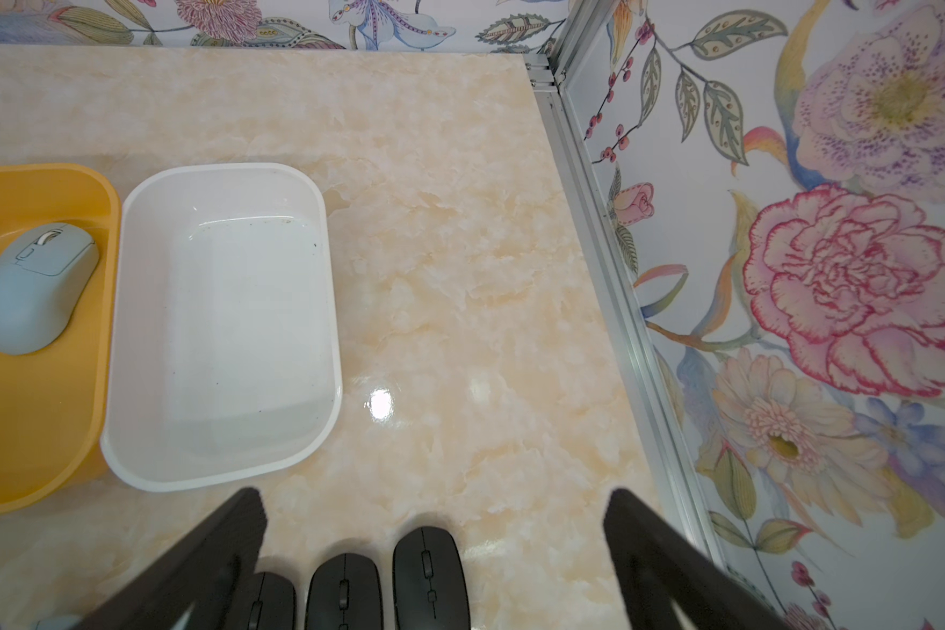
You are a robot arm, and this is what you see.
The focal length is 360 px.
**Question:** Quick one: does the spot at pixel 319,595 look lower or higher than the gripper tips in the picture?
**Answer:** The spot at pixel 319,595 is lower in the picture.

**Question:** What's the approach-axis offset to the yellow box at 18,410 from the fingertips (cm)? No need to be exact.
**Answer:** Approximately 16 centimeters.

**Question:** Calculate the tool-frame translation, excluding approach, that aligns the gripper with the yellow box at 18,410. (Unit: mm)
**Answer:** It's 344 millimeters left and 114 millimeters down.

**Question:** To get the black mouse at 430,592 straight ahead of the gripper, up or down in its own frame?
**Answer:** Move down.

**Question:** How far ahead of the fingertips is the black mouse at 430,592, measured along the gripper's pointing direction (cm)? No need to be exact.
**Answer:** Approx. 10 centimeters.

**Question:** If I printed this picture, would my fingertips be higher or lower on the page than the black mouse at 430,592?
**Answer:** The fingertips are higher in the picture.

